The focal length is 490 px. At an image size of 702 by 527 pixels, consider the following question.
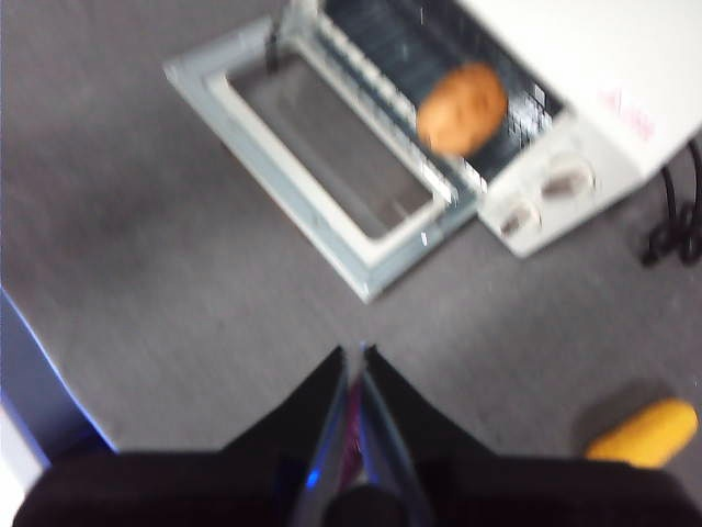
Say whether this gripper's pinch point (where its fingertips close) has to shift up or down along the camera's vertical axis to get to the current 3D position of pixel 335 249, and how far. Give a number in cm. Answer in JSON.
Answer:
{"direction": "up", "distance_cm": 3.7}

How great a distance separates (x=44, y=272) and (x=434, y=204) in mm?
352

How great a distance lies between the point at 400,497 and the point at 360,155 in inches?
18.38

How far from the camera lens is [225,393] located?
0.424m

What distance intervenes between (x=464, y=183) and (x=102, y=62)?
0.382 meters

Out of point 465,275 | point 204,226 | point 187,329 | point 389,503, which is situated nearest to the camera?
point 389,503

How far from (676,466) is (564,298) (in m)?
0.192

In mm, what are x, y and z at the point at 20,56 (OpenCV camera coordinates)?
(-333, -201, 483)

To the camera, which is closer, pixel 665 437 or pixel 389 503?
pixel 389 503

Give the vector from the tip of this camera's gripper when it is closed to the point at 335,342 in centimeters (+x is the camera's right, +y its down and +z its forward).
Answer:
(-2.3, 4.8, 32.3)

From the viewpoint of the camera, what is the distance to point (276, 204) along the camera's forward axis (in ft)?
1.600

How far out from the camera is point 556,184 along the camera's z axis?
0.380 metres

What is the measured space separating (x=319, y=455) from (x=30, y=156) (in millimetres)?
492

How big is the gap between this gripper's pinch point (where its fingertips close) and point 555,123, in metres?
0.293

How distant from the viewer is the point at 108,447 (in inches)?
15.81

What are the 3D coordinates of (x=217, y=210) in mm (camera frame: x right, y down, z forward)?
(-136, -49, 474)

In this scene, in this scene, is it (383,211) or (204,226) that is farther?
(383,211)

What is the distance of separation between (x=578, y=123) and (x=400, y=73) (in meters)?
0.234

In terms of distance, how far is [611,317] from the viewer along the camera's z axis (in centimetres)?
52.1

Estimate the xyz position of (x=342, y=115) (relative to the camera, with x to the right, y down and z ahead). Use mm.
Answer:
(-19, -158, 535)

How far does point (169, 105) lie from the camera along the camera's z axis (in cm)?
49.8

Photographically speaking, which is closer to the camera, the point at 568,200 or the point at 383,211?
the point at 568,200

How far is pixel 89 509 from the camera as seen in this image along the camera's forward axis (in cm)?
5.2

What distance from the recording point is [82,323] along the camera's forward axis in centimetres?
41.9

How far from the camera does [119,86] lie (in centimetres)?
49.3

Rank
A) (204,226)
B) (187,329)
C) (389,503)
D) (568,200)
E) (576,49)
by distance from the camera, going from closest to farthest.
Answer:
(389,503)
(576,49)
(568,200)
(187,329)
(204,226)

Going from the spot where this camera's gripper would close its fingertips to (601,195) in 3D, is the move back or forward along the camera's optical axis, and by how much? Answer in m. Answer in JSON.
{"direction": "forward", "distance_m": 0.236}
